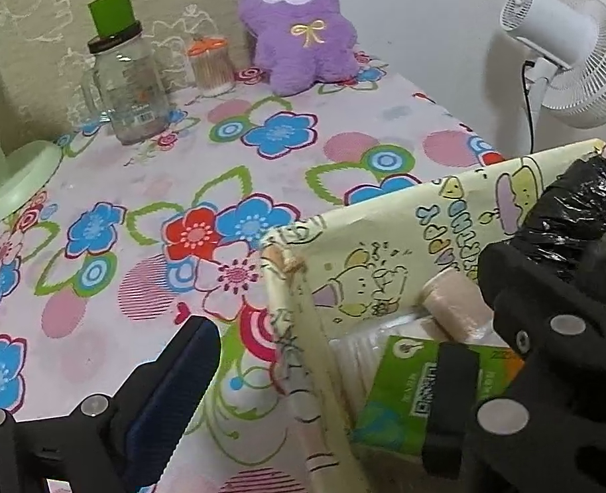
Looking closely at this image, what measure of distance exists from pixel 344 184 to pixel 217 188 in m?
0.122

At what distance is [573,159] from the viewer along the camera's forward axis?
7.20 inches

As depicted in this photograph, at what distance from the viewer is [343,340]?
0.222 m

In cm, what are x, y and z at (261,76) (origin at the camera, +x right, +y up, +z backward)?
(-6.7, 24.3, -55.8)

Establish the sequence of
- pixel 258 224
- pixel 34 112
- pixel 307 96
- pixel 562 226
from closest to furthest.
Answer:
1. pixel 562 226
2. pixel 258 224
3. pixel 307 96
4. pixel 34 112

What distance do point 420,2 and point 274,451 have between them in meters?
0.689

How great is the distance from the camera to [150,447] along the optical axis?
0.080 metres

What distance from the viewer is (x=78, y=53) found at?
19.87 inches

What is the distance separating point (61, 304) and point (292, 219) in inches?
8.66

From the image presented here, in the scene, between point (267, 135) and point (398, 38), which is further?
point (398, 38)

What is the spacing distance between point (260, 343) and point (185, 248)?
117mm

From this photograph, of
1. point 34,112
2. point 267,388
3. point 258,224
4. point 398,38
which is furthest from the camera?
point 398,38

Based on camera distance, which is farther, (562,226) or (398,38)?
(398,38)

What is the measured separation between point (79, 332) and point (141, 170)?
0.211 m

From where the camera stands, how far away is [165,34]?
53.0 cm

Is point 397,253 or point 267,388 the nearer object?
point 397,253

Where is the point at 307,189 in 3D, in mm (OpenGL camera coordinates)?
(3, 49, -354)

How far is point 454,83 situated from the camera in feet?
2.370

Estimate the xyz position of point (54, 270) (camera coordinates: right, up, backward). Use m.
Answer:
(-0.245, -0.029, -0.346)

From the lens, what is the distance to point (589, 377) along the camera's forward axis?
55mm

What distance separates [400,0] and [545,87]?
11.98 inches

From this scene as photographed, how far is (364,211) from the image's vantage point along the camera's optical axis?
17.6 cm

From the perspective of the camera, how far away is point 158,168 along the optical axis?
0.430 metres
